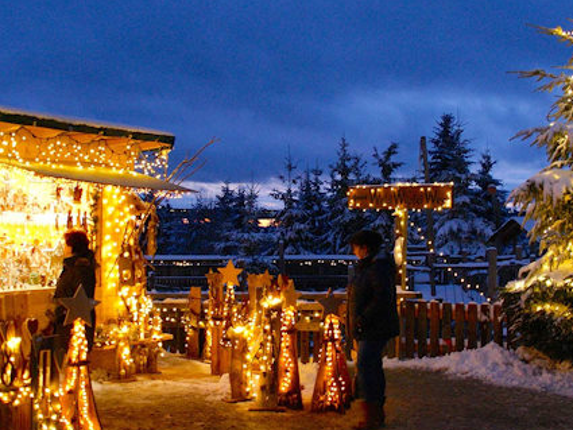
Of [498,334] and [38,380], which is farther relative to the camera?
[498,334]

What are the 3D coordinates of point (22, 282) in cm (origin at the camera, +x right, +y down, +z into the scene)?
(-382, 97, 1060)

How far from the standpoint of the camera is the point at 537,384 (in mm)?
9456

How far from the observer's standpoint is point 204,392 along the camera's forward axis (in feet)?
30.8

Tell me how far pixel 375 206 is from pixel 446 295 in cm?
770

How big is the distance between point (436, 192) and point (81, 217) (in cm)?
686

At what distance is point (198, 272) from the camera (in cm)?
2305

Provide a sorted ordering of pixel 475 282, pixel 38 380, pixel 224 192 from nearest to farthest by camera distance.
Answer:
pixel 38 380, pixel 475 282, pixel 224 192

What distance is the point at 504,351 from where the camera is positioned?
10.7 metres

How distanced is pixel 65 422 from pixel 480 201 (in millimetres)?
28387

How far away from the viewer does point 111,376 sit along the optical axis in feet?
34.1

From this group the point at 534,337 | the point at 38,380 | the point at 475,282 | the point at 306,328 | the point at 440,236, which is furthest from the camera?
the point at 440,236

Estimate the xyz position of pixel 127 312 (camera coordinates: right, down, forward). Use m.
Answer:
(-2.52, 1.54, 11.58)

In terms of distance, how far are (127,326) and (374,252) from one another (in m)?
4.67

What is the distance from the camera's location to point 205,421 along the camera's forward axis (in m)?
7.90

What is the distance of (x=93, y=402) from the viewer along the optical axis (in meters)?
6.58

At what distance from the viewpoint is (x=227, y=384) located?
31.8 feet

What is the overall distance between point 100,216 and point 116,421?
4647 millimetres

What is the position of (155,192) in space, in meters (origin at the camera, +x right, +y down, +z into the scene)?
(-2.07, -0.37, 11.42)

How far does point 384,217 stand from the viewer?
1191 inches

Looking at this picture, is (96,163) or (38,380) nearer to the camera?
(38,380)

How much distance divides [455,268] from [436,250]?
6.43 metres

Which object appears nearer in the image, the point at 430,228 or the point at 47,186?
the point at 47,186
